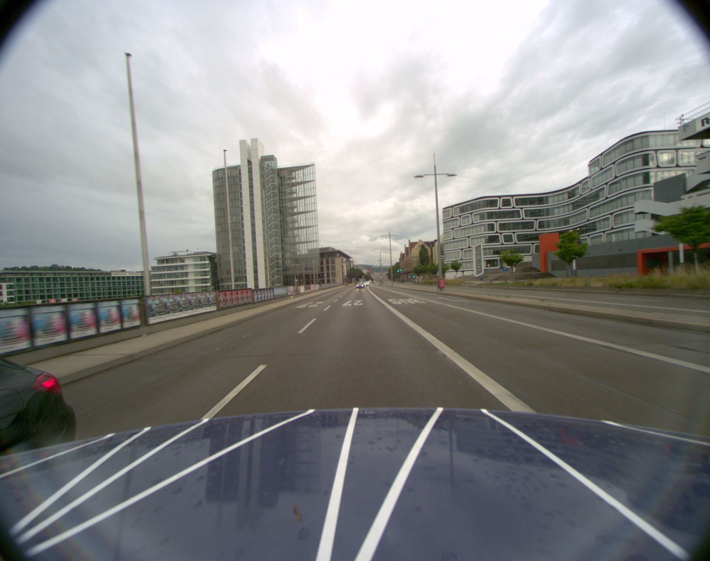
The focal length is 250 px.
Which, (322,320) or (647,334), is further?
(322,320)

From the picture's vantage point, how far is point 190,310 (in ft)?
31.5

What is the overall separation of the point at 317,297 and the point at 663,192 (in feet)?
171

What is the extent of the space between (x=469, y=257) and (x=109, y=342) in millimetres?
83365

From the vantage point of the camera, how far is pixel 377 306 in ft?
48.7

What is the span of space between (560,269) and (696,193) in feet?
75.8

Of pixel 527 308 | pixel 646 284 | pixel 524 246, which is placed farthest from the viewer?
pixel 524 246

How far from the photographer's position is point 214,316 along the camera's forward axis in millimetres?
11198

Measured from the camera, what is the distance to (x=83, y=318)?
5883mm

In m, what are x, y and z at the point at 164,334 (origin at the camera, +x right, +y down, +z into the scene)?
(-6.37, 1.68, 8.28)

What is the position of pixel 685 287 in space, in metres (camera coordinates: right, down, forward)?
(20.30, 0.23, 15.37)

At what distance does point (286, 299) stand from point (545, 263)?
56.5 m

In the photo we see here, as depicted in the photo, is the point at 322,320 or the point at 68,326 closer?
the point at 68,326

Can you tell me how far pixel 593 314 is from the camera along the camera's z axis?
8643 millimetres

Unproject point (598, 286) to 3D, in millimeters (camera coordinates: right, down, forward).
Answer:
(20245, 265, 20893)

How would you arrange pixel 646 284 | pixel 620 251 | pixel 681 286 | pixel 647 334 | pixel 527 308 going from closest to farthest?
pixel 647 334
pixel 527 308
pixel 681 286
pixel 646 284
pixel 620 251

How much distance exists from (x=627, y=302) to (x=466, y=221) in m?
71.2

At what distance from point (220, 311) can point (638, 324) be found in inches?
605

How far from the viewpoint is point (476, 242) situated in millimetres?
76084

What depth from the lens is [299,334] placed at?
8.08m

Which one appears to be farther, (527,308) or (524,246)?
(524,246)

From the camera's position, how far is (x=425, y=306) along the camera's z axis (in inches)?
545

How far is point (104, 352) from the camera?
6.14 metres
